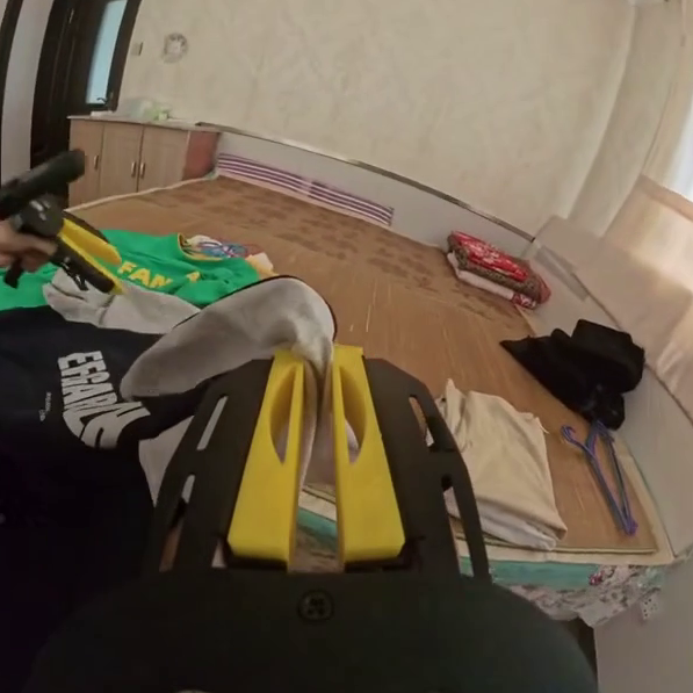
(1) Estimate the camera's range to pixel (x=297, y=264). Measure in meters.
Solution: 1.163 m
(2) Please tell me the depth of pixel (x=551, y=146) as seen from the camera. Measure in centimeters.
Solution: 175.2 cm
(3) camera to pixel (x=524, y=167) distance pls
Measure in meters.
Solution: 1.862 m
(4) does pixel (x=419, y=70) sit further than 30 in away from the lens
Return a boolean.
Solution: True
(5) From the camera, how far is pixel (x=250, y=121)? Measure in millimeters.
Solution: 1911 mm
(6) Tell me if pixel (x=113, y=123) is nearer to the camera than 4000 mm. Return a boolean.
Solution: True
